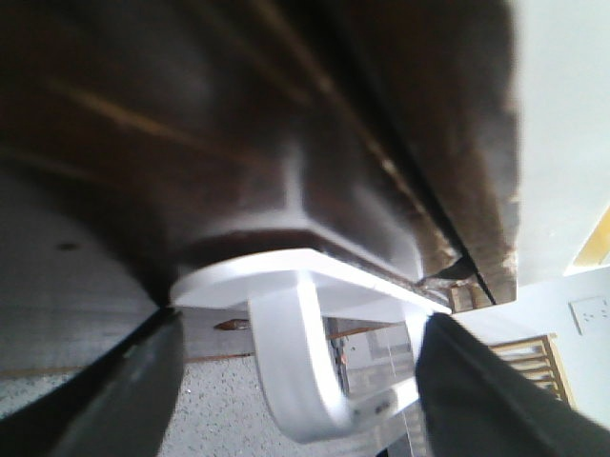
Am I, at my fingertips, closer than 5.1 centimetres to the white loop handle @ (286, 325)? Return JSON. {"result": true}
